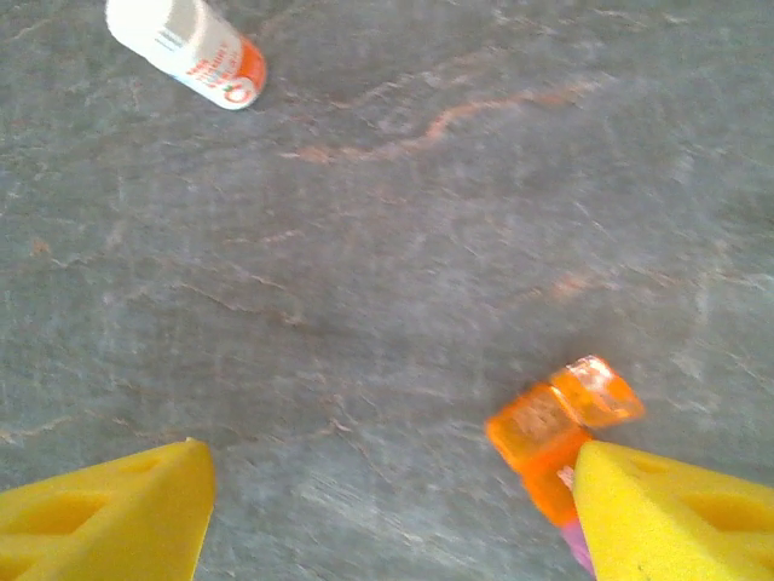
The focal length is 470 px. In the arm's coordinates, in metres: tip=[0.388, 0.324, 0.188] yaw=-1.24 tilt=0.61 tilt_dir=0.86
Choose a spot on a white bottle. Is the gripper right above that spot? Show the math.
White bottle: pixel (184, 39)
Going straight down, the gripper lands at: (497, 371)
Gap right in the image ≈ -0.143 m
Gap up in the image ≈ 0.170 m
Image right, in the arm's axes = (cos(yaw), sin(yaw)) = (cos(-1.24), sin(-1.24)) = (0.325, -0.946)
Image up, in the arm's axes = (-sin(yaw), cos(yaw)) = (0.946, 0.325)
Move = gap right · image right + gap up · image up = -0.143 · (0.325, -0.946) + 0.170 · (0.946, 0.325) = (0.114, 0.191) m
Target = tip + move = (0.388, 0.324) + (0.114, 0.191) = (0.502, 0.515) m
Distance to move = √(0.114² + 0.191²) = 0.222 m
Lined up (within 0.02 m)? 0.222 ≥ 0.02, so no
